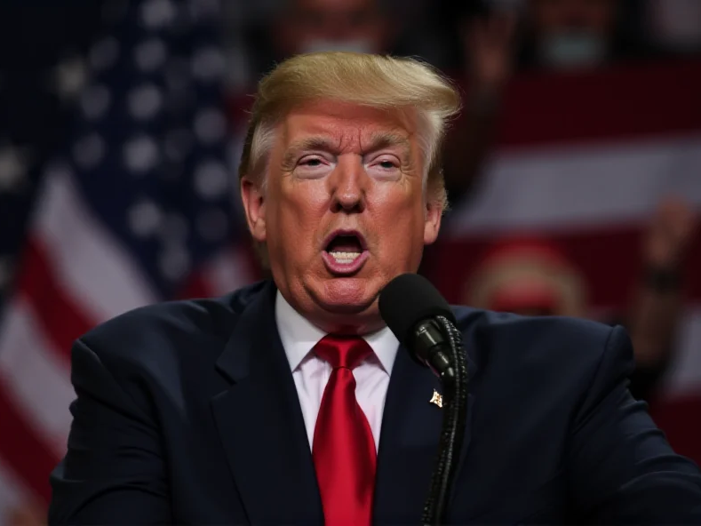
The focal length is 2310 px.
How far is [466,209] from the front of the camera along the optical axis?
7.76m

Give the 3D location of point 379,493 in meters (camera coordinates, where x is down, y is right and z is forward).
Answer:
(0.32, 0.04, 3.25)

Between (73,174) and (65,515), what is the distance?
4.27 meters

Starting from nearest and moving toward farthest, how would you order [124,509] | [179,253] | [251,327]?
[124,509]
[251,327]
[179,253]

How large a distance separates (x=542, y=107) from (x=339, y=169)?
4619mm

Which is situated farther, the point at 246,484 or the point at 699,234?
the point at 699,234

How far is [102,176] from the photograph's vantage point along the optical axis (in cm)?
741

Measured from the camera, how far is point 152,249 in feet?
24.0

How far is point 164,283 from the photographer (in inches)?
290

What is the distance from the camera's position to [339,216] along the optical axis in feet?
11.1

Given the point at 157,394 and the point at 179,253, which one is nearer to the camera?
the point at 157,394

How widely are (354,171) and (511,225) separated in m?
4.48

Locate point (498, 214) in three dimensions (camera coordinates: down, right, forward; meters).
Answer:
(-0.16, 0.50, 7.84)

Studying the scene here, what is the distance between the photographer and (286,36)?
7848mm

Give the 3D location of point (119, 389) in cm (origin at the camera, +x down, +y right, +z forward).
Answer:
(18, -33, 334)

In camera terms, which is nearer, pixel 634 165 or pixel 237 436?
pixel 237 436

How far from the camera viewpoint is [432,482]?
247 centimetres

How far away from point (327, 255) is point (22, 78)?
5194mm

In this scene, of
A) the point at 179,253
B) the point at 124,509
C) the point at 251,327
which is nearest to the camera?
the point at 124,509

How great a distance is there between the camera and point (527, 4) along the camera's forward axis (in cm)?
806

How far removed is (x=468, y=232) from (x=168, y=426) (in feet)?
15.0

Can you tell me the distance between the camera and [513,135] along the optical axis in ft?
26.2

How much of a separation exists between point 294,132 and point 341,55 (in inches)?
5.6
